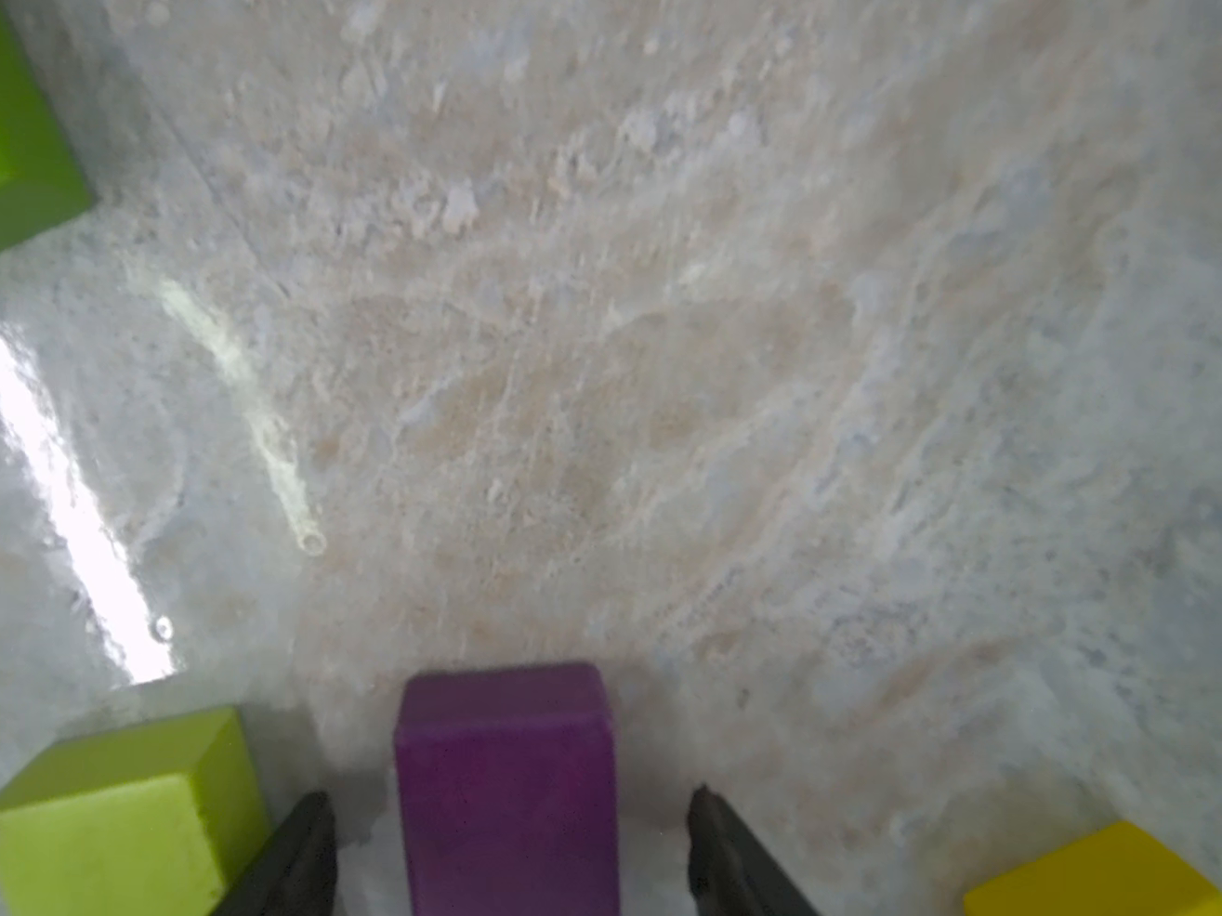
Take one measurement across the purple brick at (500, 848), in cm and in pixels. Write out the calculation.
Real size ~ 2.7 cm
Opposite edges: (406, 853), (616, 843)
Apparent size = sqrt((616 - 406)**2 + (853 - 843)**2) = 210 px
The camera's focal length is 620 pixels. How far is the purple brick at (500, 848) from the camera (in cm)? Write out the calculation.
Depth = focal length * real size / apparent size = 620 * 2.7 / 210 = 8.0 cm
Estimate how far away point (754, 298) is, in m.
0.09
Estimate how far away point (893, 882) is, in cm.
10.5
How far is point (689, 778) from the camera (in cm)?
10.0
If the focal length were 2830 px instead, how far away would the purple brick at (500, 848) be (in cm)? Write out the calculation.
Depth = focal length * real size / apparent size = 2830 * 2.7 / 210 = 36.4 cm
